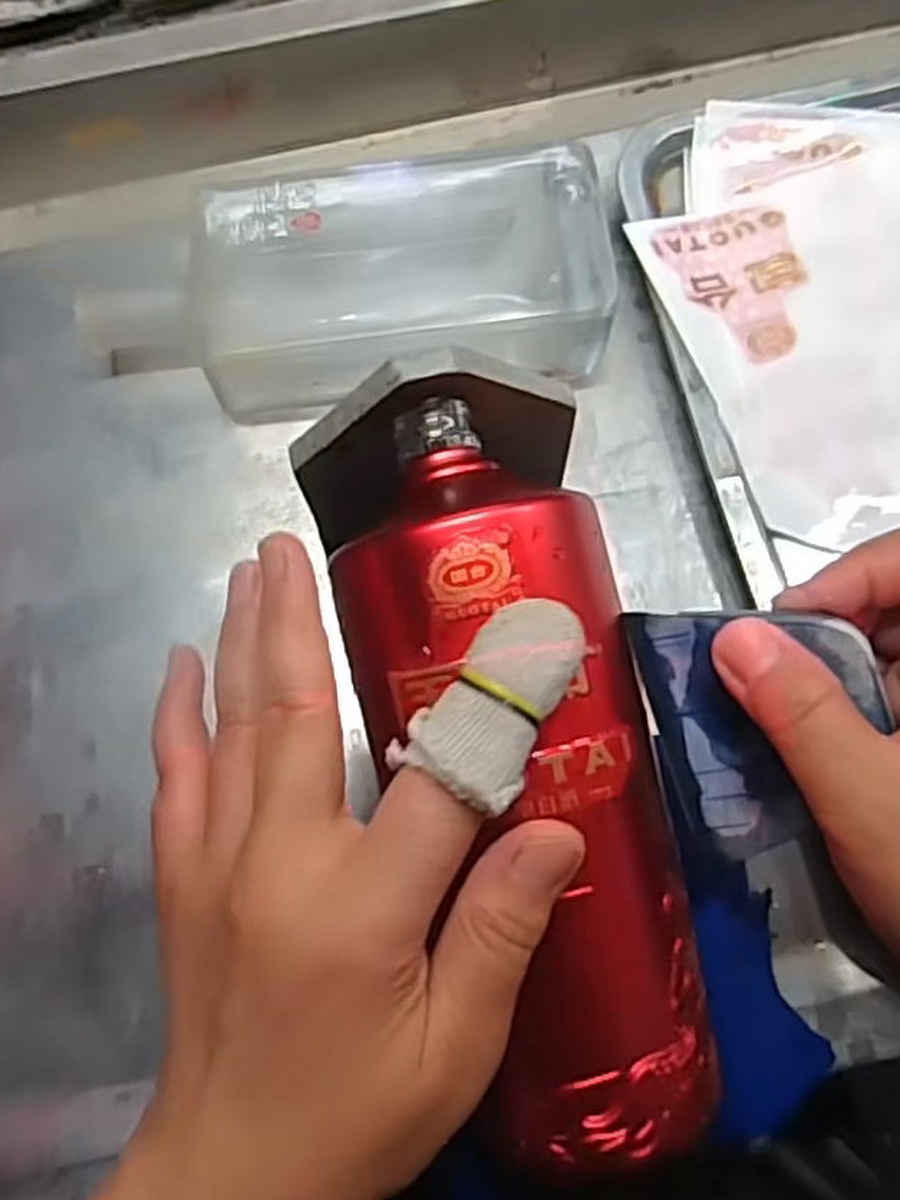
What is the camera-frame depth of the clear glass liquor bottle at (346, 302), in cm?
40.4
